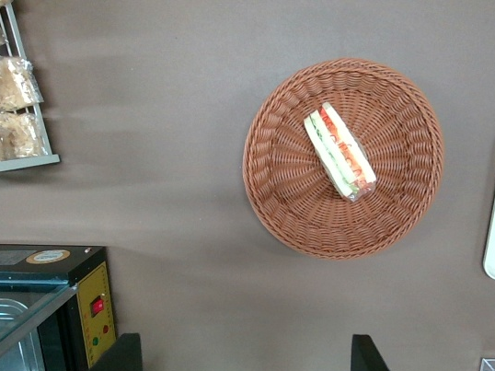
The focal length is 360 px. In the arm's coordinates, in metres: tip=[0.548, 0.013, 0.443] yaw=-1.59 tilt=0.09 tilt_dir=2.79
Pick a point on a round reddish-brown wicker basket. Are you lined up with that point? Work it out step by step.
Round reddish-brown wicker basket: at (282, 184)
Spot straight below the gripper: (274, 191)
Gap right in the image ≈ 0.014 m
Gap up in the image ≈ 0.010 m
Image right, in the arm's axes = (cos(yaw), sin(yaw)) = (cos(-1.59), sin(-1.59)) = (-0.019, -1.000)
Image up, in the arm's axes = (-sin(yaw), cos(yaw)) = (1.000, -0.019)
Move = gap right × image right + gap up × image up = 0.014 × (-0.019, -1.000) + 0.010 × (1.000, -0.019) = (0.010, -0.014) m
Target = tip + move = (0.548, 0.013) + (0.010, -0.014) = (0.558, -0.001) m
Length of the move = √(0.010² + (-0.014)²) = 0.017 m
Lined up (within 0.02 m)? 0.017 < 0.02, so yes
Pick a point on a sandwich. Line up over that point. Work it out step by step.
Sandwich: at (340, 155)
Spot straight below the gripper: (274, 191)
Gap right in the image ≈ 0.092 m
Gap up in the image ≈ 0.062 m
Image right, in the arm's axes = (cos(yaw), sin(yaw)) = (cos(-1.59), sin(-1.59)) = (-0.019, -1.000)
Image up, in the arm's axes = (-sin(yaw), cos(yaw)) = (1.000, -0.019)
Move = gap right × image right + gap up × image up = 0.092 × (-0.019, -1.000) + 0.062 × (1.000, -0.019) = (0.060, -0.093) m
Target = tip + move = (0.548, 0.013) + (0.060, -0.093) = (0.608, -0.080) m
Length of the move = √(0.060² + (-0.093)²) = 0.111 m
Lined up to begin with (within 0.02 m)? 0.111 ≥ 0.02, so no
